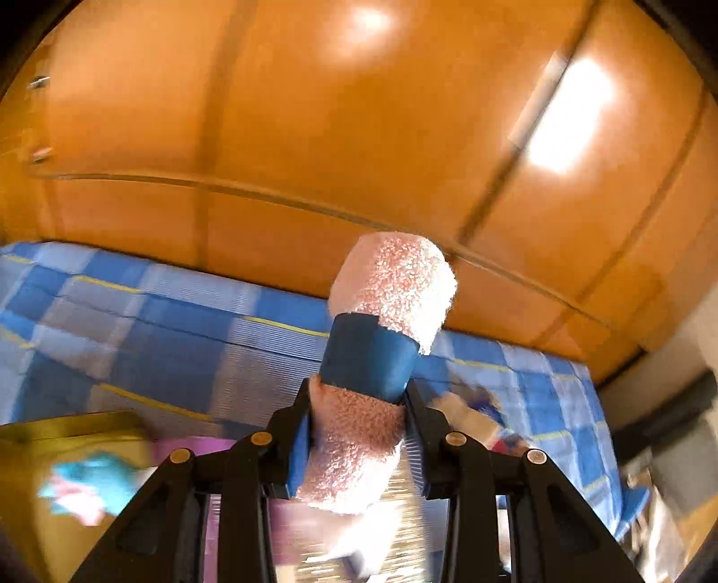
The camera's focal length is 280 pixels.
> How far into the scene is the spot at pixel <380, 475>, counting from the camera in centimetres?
9.3
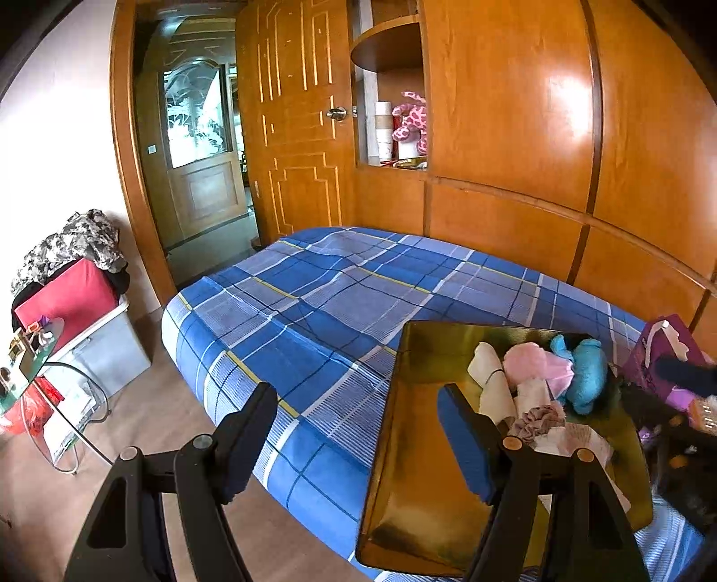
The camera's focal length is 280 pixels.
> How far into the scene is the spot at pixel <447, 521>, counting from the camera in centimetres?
18.2
